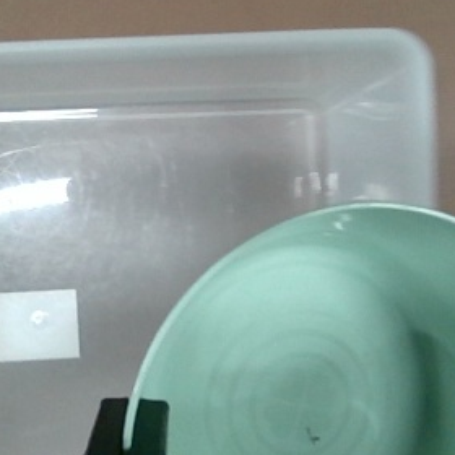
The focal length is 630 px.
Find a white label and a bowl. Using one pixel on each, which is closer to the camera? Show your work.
White label: at (33, 324), depth ~ 32.0 cm
Bowl: at (377, 395), depth ~ 18.8 cm
Compare the depths: 18.8 < 32.0
Closer: bowl
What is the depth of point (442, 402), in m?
0.18
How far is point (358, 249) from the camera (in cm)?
18.1
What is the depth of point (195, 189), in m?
0.32
